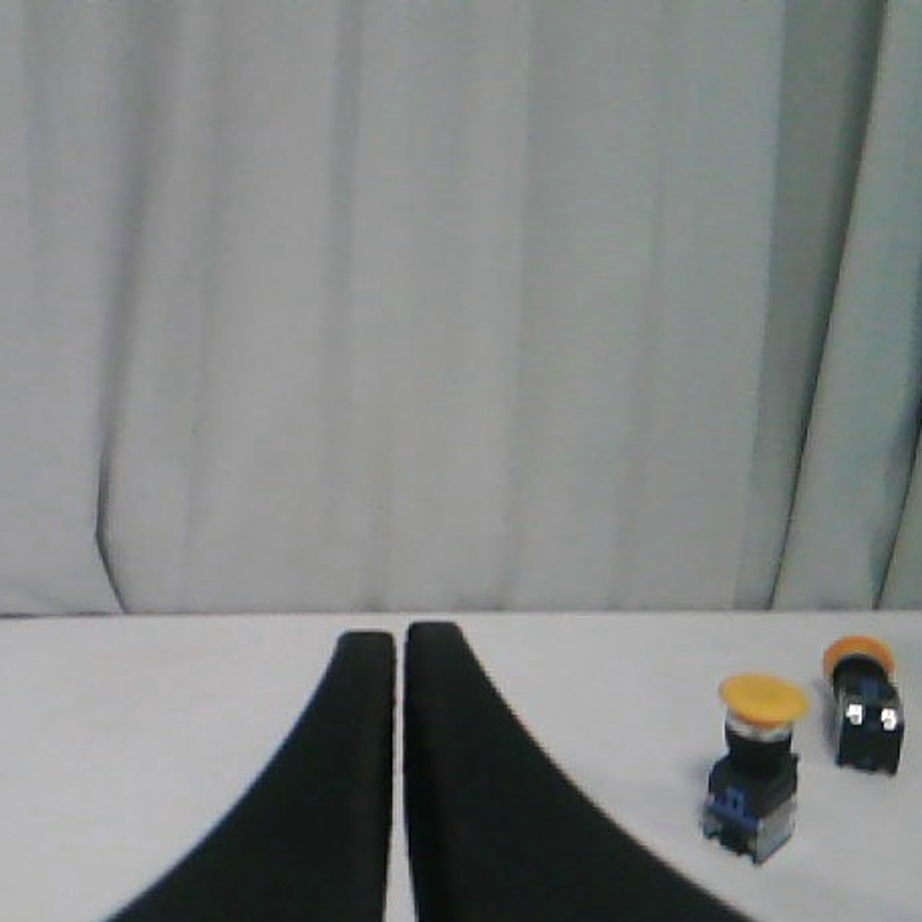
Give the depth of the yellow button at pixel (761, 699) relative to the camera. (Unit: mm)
about 448 mm
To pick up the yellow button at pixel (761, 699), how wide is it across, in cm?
about 3.7 cm
